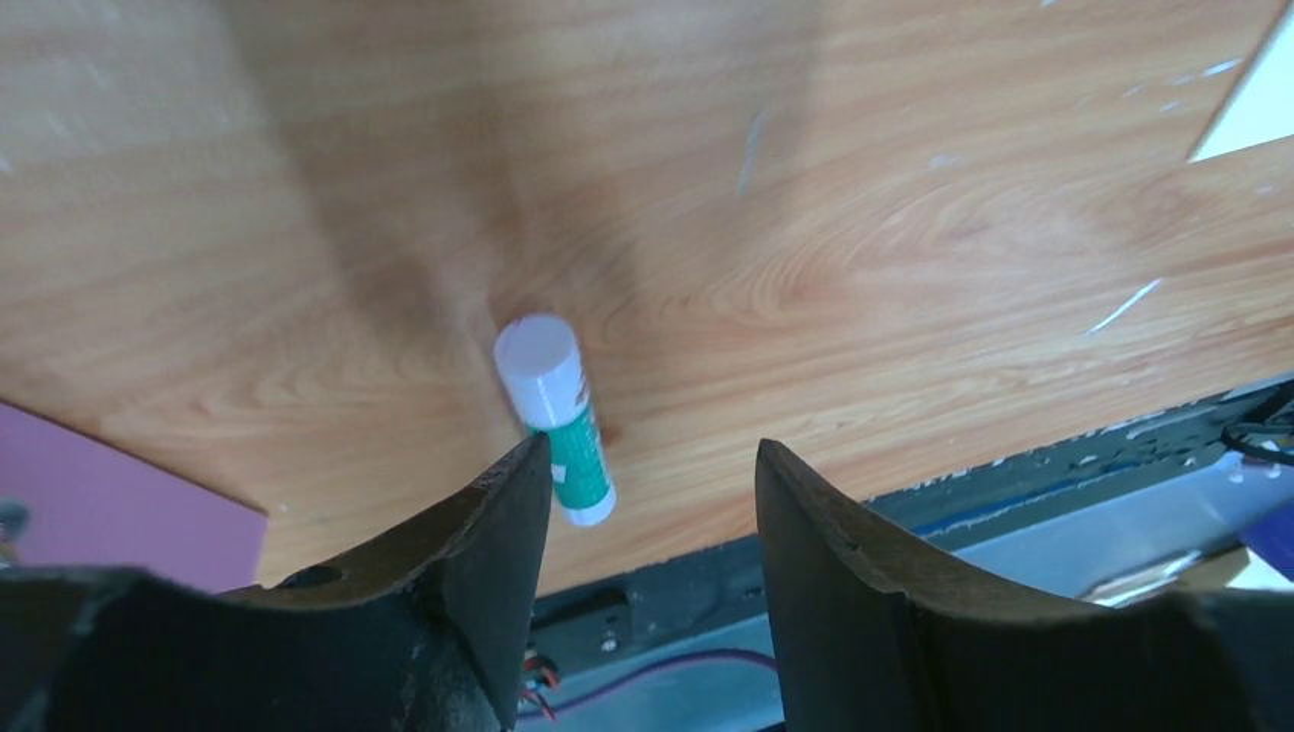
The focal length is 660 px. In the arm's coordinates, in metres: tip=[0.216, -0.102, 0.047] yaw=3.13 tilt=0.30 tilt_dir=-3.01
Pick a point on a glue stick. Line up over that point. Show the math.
Glue stick: at (536, 349)
Going straight down, the gripper lands at: (608, 324)
Gap right in the image: about -0.020 m
Gap up in the image: about 0.008 m (measured parallel to the ground, though from here the point appears below the landing spot)
Image right, in the arm's axes = (cos(yaw), sin(yaw)) = (cos(3.13), sin(3.13)) = (-1.000, 0.012)
Image up, in the arm's axes = (-sin(yaw), cos(yaw)) = (-0.012, -1.000)
Move = gap right * image right + gap up * image up = -0.020 * (-1.000, 0.012) + 0.008 * (-0.012, -1.000) = (0.020, -0.008) m
New position = tip + move = (0.216, -0.102) + (0.020, -0.008) = (0.236, -0.110) m
Length of the move = sqrt(0.020^2 + (-0.008)^2) = 0.022 m
Lined up already (within 0.02 m)? 0.022 >= 0.02, so no
